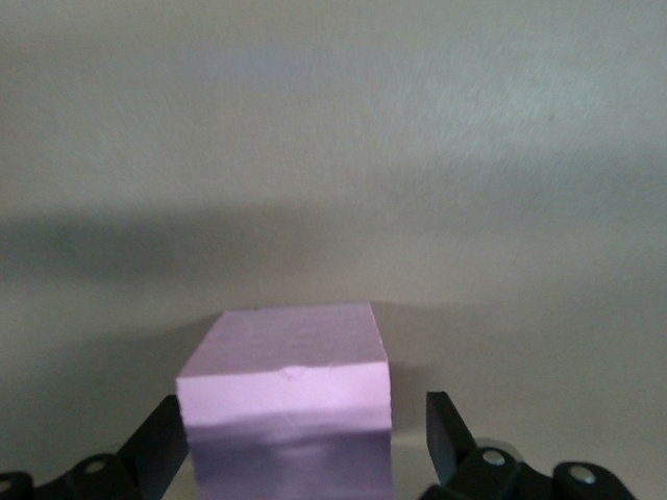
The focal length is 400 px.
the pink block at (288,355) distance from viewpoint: 128 mm
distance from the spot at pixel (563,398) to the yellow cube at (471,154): no yellow cube in this image
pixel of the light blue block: no light blue block in view
